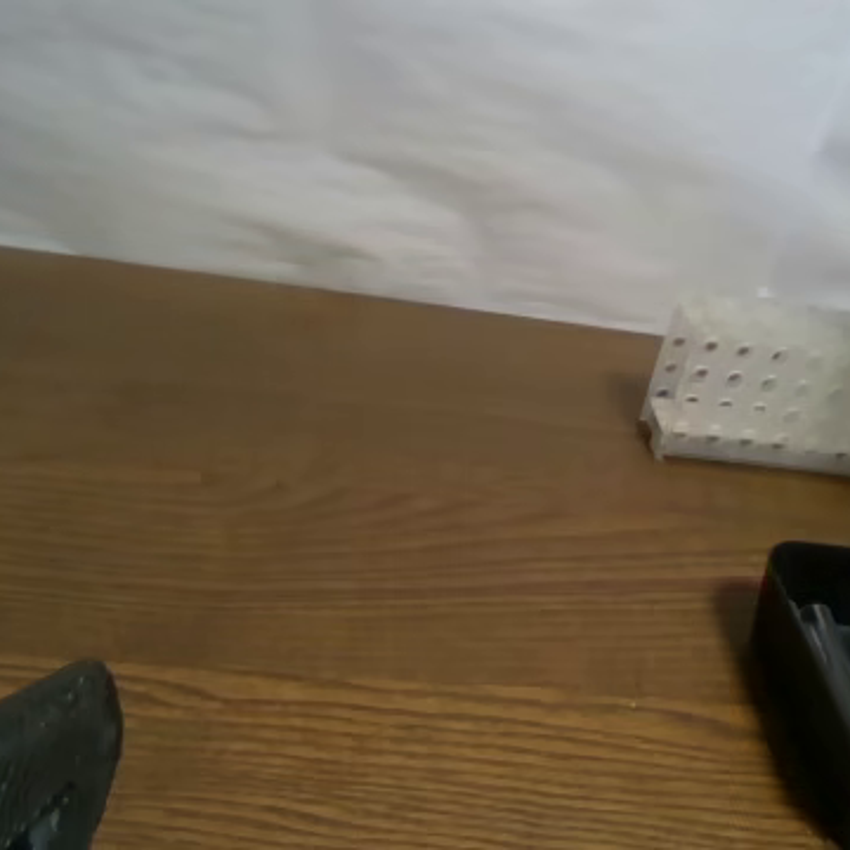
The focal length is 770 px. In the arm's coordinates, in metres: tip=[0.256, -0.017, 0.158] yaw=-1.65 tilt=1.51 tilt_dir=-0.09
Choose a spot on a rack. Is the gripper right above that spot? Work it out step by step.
Rack: pixel (801, 388)
Where the gripper would land: below the image
Offset right in the image ≈ 0.201 m
Offset up in the image ≈ 0.351 m
Image right, in the arm's axes = (cos(yaw), sin(yaw)) = (cos(-1.65), sin(-1.65)) = (-0.079, -0.997)
Image up, in the arm's axes = (-sin(yaw), cos(yaw)) = (0.997, -0.079)
Move = offset right · image right + offset up · image up = 0.201 · (-0.079, -0.997) + 0.351 · (0.997, -0.079) = (0.334, -0.228) m
Goal = tip + move = (0.256, -0.017) + (0.334, -0.228) = (0.590, -0.245) m
Distance to move = √(0.334² + (-0.228)²) = 0.404 m
Lined up (within 0.02 m)? 0.404 ≥ 0.02, so no
